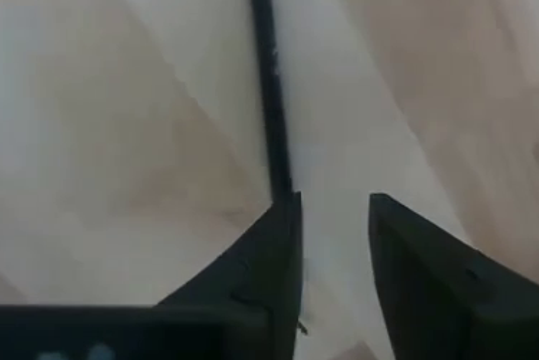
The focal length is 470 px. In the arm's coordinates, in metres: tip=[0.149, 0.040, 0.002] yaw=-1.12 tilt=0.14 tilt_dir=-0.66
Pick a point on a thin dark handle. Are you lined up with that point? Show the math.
Thin dark handle: at (261, 55)
Spot straight below the gripper: (321, 176)
Error right in the picture ≈ -0.016 m
Error up in the picture ≈ 0.033 m
Picture right, in the arm's axes = (cos(yaw), sin(yaw)) = (cos(-1.12), sin(-1.12)) = (0.436, -0.900)
Picture up, in the arm's axes = (-sin(yaw), cos(yaw)) = (0.900, 0.436)
Move = error right × picture right + error up × picture up = -0.016 × (0.436, -0.900) + 0.033 × (0.900, 0.436) = (0.023, 0.029) m
New position = tip + move = (0.149, 0.040) + (0.023, 0.029) = (0.172, 0.069) m
Distance to move = √(0.023² + 0.029²) = 0.037 m
Lined up (within 0.02 m)? 0.037 ≥ 0.02, so no
